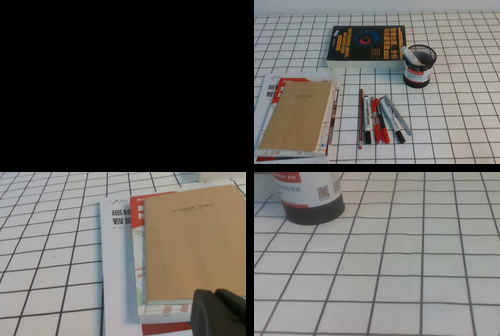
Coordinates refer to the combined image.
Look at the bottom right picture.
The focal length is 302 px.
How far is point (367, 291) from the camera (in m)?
0.316
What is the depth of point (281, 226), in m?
0.412
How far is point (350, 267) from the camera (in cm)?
34.5
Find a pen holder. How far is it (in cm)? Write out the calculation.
Position in the image: (308, 187)
Opposite edges: (277, 187), (339, 175)
Span in pixels = sqrt((339 - 277)**2 + (187 - 175)**2) = 63 px
Real span ~ 7.9 cm
Depth = focal length * real span / span in pixels = 302 * 7.9 / 63 = 37.9 cm
